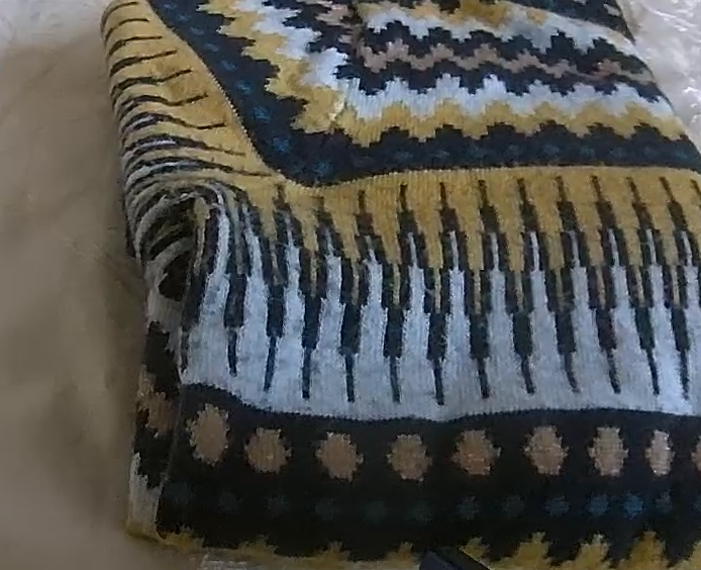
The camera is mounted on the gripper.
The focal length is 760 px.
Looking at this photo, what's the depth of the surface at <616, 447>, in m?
Approximately 0.185 metres.
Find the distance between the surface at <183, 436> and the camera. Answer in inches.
6.6 inches or so.
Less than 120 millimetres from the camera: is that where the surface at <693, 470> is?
no
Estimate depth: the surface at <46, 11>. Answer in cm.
Around 31.3 centimetres.
